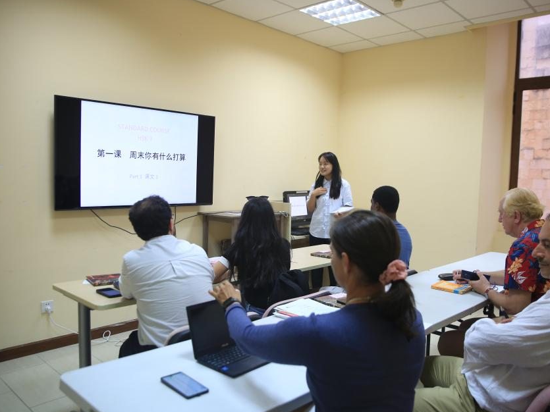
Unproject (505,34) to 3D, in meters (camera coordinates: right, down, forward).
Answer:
(2.55, -1.90, 4.74)

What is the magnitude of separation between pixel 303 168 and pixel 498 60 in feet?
8.09

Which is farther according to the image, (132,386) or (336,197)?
(336,197)

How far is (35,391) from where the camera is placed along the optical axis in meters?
2.77

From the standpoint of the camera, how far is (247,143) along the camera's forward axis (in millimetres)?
4614

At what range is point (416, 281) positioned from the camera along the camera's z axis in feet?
9.00

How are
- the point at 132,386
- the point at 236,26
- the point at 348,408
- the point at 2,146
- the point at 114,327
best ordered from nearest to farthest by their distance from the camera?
1. the point at 348,408
2. the point at 132,386
3. the point at 2,146
4. the point at 114,327
5. the point at 236,26

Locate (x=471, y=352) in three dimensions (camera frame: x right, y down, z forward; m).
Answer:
(0.72, 0.54, 1.56)

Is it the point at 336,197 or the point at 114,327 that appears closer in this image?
the point at 114,327

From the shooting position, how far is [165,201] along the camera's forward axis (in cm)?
219

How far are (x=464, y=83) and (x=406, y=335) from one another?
4295mm

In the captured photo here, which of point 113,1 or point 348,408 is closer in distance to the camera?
point 348,408

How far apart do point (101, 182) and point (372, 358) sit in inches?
117

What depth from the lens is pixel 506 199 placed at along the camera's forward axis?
238 cm

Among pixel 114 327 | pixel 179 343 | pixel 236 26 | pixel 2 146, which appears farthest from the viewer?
pixel 236 26

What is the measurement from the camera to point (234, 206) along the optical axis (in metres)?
4.55

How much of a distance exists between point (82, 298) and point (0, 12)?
2.09 metres

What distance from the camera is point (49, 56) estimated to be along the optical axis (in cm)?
326

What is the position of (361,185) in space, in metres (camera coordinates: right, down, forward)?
(1.13, -0.27, 5.61)

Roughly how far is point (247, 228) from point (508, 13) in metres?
3.41

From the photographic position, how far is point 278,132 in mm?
4945

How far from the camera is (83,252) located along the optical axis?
3.54 metres

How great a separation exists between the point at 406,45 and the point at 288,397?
4791mm
